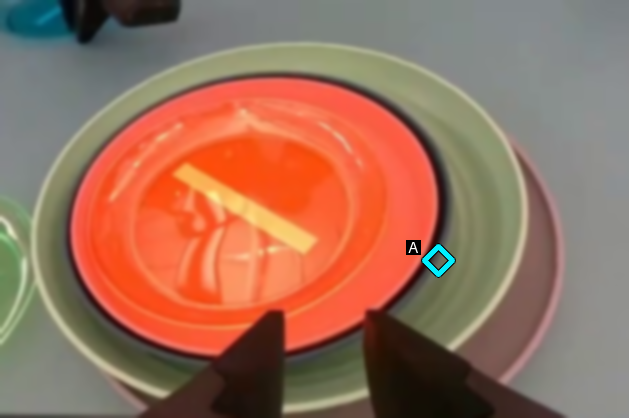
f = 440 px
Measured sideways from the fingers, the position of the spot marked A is 6.0 cm to the right.
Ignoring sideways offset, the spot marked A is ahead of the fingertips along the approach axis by 8.8 cm.
